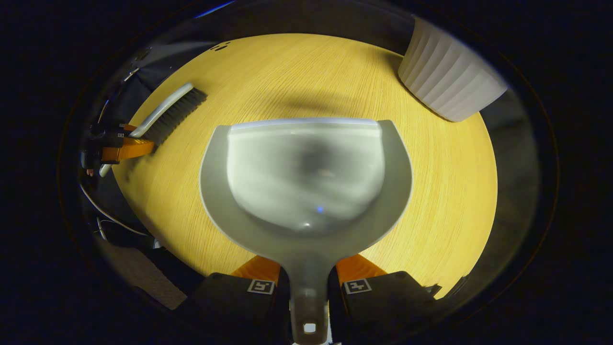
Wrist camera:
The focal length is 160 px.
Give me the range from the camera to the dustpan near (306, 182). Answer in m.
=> 0.157m from the camera.
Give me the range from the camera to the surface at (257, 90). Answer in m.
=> 0.224m from the camera.
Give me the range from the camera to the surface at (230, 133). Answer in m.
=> 0.163m from the camera.
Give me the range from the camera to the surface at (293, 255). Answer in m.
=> 0.107m from the camera.
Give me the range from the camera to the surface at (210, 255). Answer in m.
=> 0.158m from the camera.
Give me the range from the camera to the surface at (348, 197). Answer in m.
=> 0.151m from the camera.
